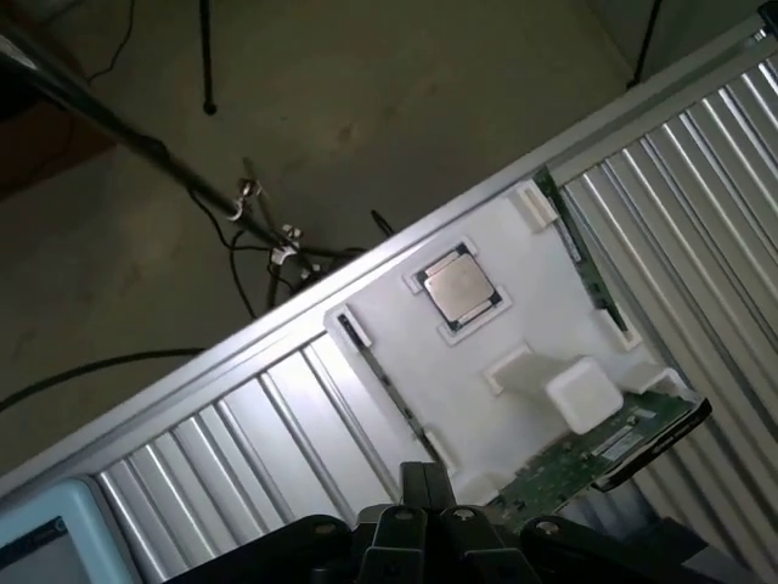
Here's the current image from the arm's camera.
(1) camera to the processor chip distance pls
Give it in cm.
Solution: The camera is 35.6cm from the processor chip.
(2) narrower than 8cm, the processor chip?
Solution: Yes
